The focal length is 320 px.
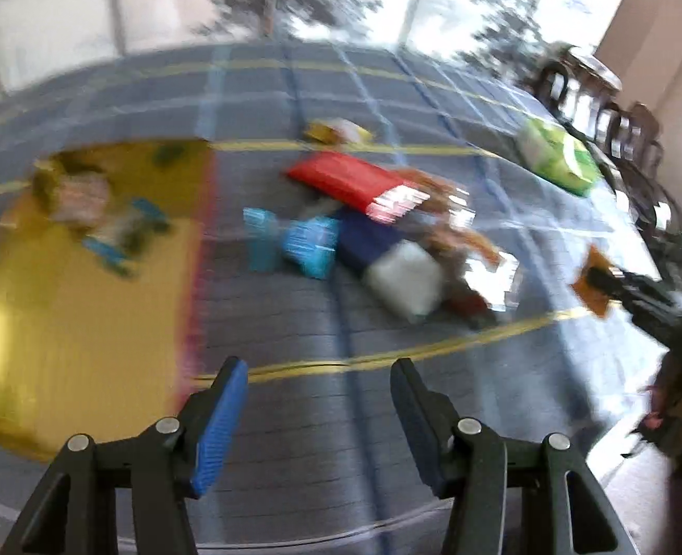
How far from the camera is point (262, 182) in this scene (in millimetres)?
269

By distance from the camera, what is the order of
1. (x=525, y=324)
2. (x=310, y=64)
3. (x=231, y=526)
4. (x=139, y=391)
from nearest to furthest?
(x=231, y=526) → (x=139, y=391) → (x=525, y=324) → (x=310, y=64)

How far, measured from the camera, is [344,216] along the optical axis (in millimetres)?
245

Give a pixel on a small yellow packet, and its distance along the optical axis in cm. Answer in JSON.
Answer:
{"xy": [337, 130], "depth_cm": 29.8}

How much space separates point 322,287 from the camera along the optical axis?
22.9cm

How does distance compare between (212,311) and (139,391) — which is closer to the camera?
(139,391)

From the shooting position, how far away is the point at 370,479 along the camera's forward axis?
0.548 feet

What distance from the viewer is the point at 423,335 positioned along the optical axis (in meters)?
0.228

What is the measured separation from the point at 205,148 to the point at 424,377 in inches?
9.31

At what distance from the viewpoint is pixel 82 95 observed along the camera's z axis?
0.303 meters

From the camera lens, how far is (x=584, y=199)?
1.345 ft

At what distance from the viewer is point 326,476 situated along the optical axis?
0.163 metres

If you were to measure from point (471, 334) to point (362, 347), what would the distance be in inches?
3.64

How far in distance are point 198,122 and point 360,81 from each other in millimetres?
252

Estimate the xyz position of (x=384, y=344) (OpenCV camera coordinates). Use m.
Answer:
(0.031, 0.046, 0.217)

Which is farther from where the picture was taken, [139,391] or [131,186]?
[131,186]

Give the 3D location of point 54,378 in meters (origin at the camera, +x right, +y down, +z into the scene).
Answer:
(-0.199, 0.072, 0.148)

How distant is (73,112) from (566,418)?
0.679 metres
